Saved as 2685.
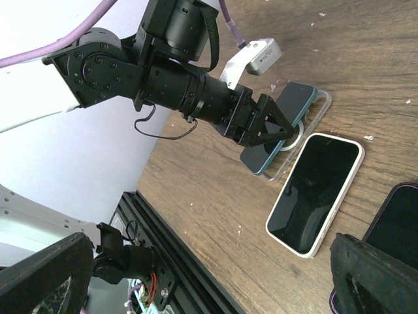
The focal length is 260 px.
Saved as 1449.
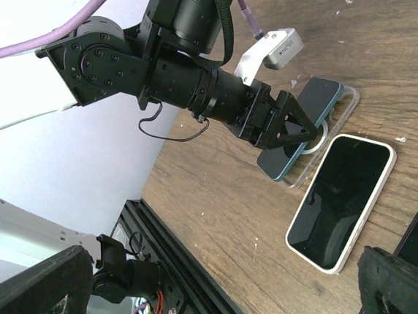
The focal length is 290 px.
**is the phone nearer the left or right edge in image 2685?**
right

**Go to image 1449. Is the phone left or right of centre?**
right

